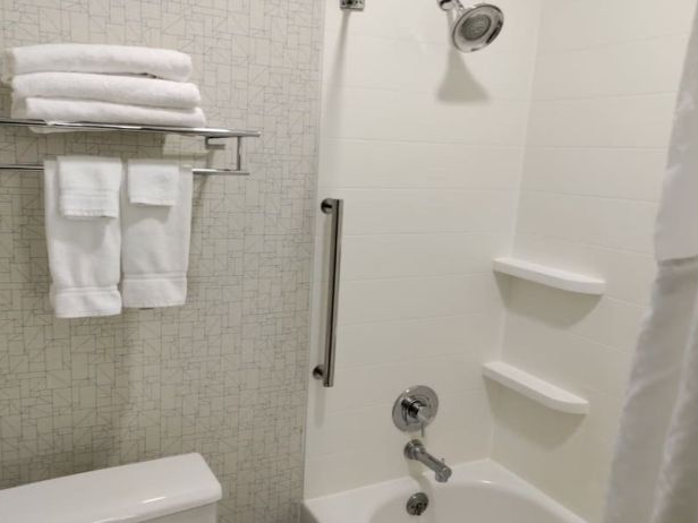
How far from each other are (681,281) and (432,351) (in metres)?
1.60

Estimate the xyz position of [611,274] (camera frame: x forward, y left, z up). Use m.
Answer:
(1.78, -0.80, -0.04)

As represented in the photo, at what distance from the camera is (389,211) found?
1.85 meters

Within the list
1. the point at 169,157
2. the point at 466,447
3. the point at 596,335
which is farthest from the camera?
the point at 466,447

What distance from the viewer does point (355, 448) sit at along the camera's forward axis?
1.96 m

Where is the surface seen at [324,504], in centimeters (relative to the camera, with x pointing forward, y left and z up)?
(190, 8, -80)

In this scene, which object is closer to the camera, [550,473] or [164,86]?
[164,86]

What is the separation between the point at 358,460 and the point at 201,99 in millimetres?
1280

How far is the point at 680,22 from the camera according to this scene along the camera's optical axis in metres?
1.55

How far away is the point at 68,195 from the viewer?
48.9 inches

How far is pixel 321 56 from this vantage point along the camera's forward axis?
1.65 metres

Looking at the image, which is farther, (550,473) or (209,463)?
(550,473)

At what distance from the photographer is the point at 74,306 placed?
50.6 inches

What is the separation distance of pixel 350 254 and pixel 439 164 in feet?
1.40

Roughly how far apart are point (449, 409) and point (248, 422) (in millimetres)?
780

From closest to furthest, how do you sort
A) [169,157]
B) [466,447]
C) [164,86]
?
[164,86], [169,157], [466,447]

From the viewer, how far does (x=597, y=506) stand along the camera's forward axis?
187 centimetres

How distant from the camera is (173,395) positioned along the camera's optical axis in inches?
63.6

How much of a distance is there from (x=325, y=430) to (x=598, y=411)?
0.87 m

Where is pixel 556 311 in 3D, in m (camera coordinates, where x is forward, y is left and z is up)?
(1.97, -0.70, -0.17)

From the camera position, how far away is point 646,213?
5.47ft

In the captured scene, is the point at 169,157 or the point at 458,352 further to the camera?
the point at 458,352

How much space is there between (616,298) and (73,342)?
61.2 inches
